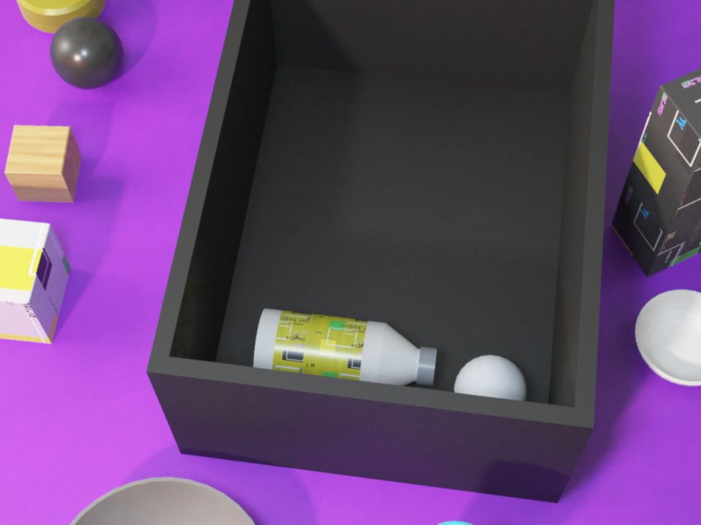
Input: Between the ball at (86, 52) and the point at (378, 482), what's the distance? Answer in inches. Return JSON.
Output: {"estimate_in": 18.1}
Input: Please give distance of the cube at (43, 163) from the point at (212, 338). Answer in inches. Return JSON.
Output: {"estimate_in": 8.7}
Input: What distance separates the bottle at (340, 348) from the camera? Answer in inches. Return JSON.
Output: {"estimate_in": 37.0}
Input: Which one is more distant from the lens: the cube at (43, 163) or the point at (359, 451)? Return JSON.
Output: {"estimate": "cube at (43, 163)"}
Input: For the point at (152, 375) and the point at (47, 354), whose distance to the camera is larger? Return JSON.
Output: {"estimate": "point at (47, 354)"}
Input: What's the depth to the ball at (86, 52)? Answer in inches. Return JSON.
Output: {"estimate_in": 42.6}
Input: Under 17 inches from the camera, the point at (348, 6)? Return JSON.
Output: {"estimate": false}
